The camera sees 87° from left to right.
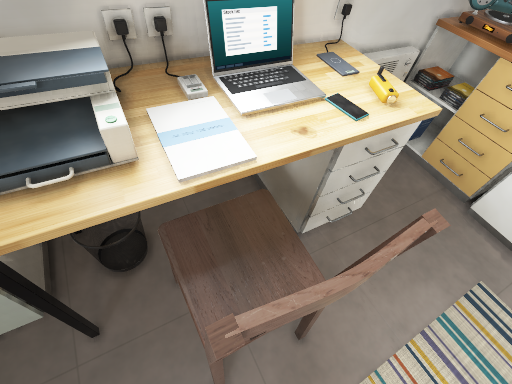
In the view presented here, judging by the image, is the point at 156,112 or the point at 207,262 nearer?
the point at 156,112

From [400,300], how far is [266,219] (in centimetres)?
85.0

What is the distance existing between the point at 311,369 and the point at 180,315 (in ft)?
1.893

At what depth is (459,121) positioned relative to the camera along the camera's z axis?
61.68 inches

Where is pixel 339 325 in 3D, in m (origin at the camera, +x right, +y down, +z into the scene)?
(0.369, 0.590, 1.194)

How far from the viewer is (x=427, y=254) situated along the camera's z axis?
1.472 meters

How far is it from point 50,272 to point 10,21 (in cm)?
97.9

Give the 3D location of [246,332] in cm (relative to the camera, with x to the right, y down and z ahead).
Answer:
(-1.1, 16.6, 31.8)

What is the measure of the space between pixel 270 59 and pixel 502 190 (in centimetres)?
142.2

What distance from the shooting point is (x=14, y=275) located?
632 millimetres

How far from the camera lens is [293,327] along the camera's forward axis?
3.833 feet

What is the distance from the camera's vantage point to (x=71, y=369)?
0.997 meters

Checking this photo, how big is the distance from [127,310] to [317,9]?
149.3 centimetres

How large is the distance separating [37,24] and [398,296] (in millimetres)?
1713

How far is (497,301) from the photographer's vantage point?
1.340m

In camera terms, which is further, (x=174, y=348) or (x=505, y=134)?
(x=505, y=134)

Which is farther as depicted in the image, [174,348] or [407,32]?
[407,32]

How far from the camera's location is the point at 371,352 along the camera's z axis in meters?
1.140

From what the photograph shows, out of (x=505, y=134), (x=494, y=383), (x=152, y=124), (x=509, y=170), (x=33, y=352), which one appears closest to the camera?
(x=152, y=124)

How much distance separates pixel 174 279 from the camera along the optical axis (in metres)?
1.242

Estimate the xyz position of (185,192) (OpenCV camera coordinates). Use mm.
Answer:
(-168, 1, 643)

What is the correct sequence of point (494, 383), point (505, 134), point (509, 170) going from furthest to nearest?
point (509, 170)
point (505, 134)
point (494, 383)

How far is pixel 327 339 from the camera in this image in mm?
1153
